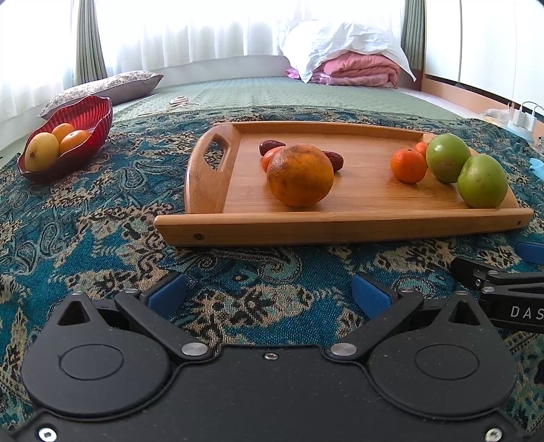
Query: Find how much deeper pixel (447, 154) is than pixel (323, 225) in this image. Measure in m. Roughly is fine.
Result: 0.06
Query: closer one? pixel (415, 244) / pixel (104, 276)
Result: pixel (104, 276)
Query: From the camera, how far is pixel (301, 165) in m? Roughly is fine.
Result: 0.18
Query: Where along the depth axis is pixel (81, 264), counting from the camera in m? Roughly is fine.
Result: 0.15
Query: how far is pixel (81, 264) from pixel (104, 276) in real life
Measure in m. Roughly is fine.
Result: 0.03
